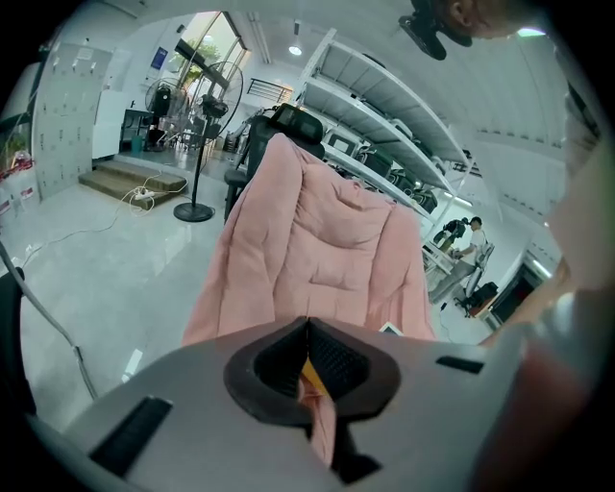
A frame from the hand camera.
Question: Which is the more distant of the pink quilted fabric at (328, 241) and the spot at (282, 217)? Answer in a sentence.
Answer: Comparing the spot at (282, 217) and the pink quilted fabric at (328, 241), the more distant object is the pink quilted fabric at (328, 241).

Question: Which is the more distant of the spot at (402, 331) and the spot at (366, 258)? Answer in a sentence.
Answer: Comparing the spot at (366, 258) and the spot at (402, 331), the more distant object is the spot at (366, 258).

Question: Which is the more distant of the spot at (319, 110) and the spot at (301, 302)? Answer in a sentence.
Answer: Comparing the spot at (301, 302) and the spot at (319, 110), the more distant object is the spot at (319, 110).

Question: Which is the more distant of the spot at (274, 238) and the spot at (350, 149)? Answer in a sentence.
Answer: Comparing the spot at (350, 149) and the spot at (274, 238), the more distant object is the spot at (350, 149).

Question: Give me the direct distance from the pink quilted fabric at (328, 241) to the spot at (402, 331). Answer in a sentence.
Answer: The spot at (402, 331) lies at a distance from the pink quilted fabric at (328, 241) of about 37.9 cm.

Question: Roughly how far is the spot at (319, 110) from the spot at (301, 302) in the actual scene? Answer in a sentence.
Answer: The actual distance between the spot at (319, 110) and the spot at (301, 302) is close to 181.4 cm.

